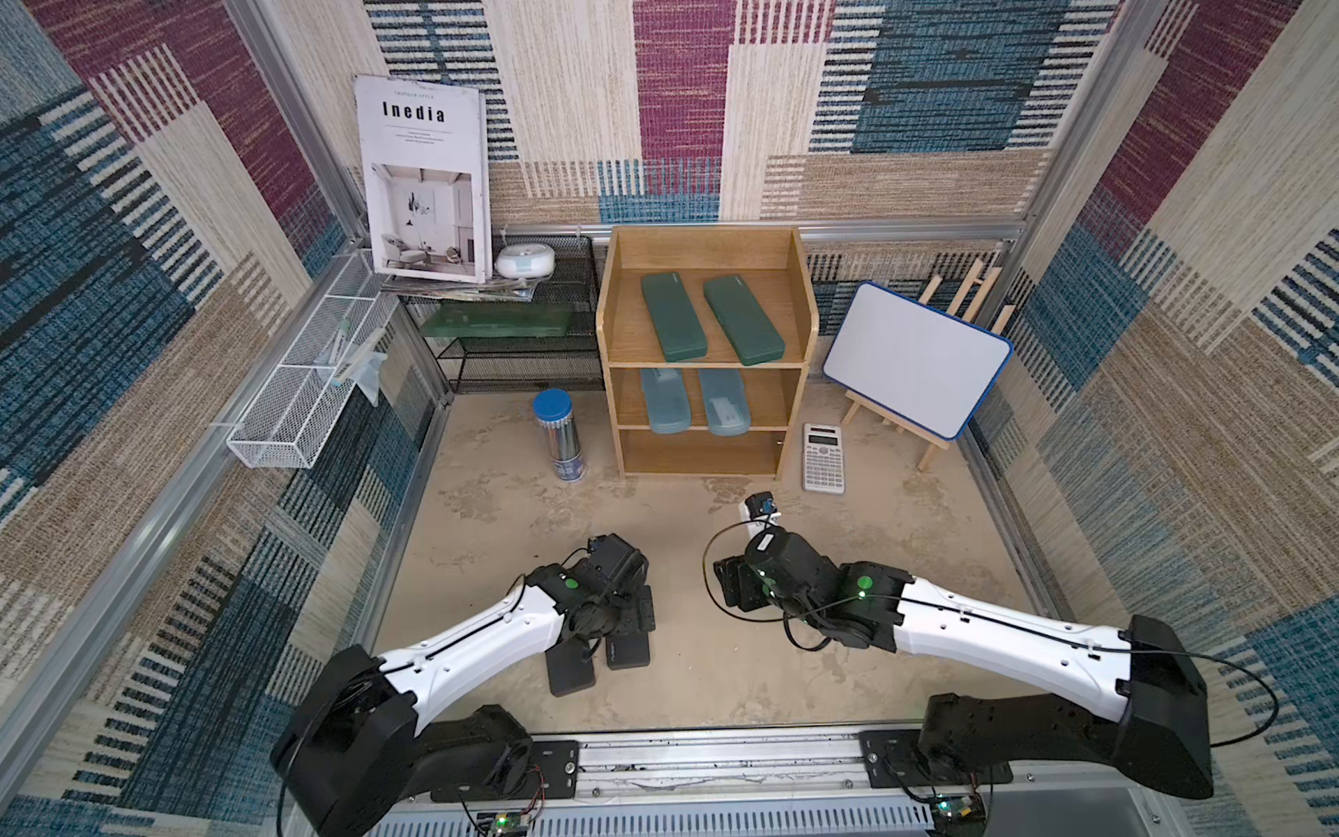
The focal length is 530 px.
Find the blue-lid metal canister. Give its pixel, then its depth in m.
(552, 409), 0.920 m
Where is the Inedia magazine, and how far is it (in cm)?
(428, 146), 77.5 cm
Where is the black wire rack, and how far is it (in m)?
(466, 363), 1.186 m
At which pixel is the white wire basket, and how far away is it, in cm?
(286, 421), 71.8 cm
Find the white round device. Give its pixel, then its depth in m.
(522, 260), 0.890 m
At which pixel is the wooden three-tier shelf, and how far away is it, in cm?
(708, 333), 85.5 cm
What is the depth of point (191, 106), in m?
0.629
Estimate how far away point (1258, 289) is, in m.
0.596
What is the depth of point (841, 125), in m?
0.840
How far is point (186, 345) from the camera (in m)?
0.619
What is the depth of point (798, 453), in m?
1.095
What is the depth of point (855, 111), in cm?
82.0
